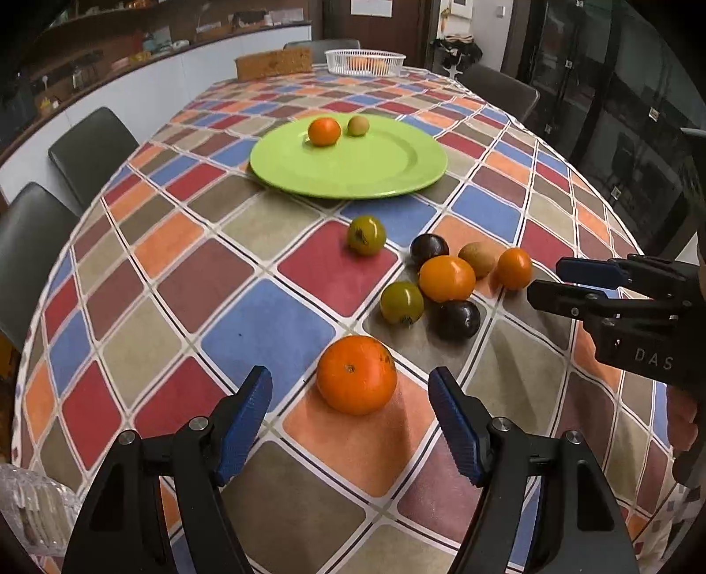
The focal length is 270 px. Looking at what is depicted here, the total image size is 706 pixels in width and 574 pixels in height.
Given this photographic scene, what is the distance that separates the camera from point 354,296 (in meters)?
0.183

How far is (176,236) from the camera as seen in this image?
21.6cm

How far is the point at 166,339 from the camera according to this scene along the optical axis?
0.161 metres

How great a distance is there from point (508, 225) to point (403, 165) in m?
0.131

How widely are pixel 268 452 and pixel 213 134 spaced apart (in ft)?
1.551

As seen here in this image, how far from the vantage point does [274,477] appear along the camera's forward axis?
120 mm

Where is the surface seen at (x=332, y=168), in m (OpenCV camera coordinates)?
(-0.019, -0.141, 0.266)

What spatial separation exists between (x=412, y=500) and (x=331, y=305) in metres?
0.130

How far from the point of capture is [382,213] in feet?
0.756

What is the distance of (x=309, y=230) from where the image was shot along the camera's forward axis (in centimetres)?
21.7

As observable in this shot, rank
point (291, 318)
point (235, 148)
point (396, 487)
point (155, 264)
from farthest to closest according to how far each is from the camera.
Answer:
point (235, 148) > point (155, 264) > point (291, 318) > point (396, 487)

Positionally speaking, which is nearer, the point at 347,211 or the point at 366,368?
the point at 366,368

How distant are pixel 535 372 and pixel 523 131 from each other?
1.936 feet

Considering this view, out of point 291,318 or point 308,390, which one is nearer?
point 308,390

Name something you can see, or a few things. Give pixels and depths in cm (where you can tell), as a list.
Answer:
- big orange (356, 374): 12.2 cm
- small tan fruit (358, 125): 29.7 cm
- green plate (375, 170): 26.5 cm
- clear glass dish (31, 504)

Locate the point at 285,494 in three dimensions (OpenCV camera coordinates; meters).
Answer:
(-0.034, 0.103, 0.115)

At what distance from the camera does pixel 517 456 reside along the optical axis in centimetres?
5.8

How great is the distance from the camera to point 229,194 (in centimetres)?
24.9
